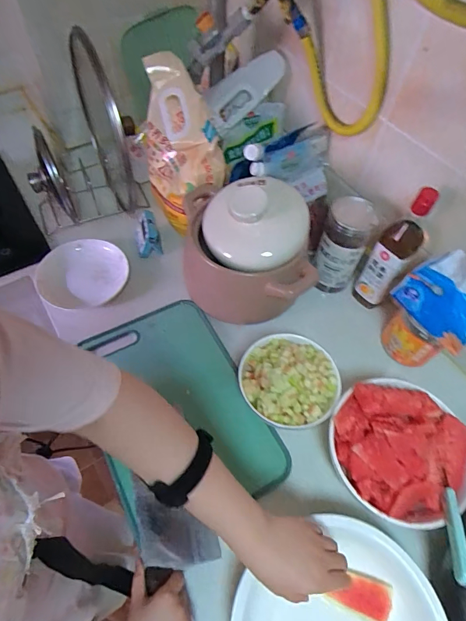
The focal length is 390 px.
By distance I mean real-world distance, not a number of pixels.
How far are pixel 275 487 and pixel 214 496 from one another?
0.233 metres

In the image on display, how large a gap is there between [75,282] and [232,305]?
33.1 cm

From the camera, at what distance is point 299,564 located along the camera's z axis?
38.9 cm

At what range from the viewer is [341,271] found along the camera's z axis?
27.95 inches

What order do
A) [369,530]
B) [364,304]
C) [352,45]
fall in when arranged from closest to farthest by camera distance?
[369,530] → [352,45] → [364,304]

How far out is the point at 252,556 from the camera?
1.243 feet

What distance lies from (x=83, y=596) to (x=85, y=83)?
0.891 meters

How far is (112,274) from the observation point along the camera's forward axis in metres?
0.758

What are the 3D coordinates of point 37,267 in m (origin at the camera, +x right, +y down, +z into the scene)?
(-0.394, -0.086, 0.779)

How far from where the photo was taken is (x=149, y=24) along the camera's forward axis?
717 millimetres

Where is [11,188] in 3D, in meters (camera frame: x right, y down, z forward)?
(-0.523, -0.288, 0.911)

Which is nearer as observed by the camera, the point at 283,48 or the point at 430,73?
the point at 430,73

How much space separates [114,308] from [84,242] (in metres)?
0.159

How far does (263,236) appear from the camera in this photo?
615 millimetres

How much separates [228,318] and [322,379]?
20.2cm

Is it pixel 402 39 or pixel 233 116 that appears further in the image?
pixel 233 116

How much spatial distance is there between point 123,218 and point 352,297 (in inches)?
20.23

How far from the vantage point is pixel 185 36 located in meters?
0.704

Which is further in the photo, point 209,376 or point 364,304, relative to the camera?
point 364,304

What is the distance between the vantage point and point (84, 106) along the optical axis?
0.849 metres

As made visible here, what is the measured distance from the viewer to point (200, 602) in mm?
489

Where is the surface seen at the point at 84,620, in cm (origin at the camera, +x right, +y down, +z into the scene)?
(-18.5, 38.7, 48.3)

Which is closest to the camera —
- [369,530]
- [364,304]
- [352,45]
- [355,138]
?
[369,530]
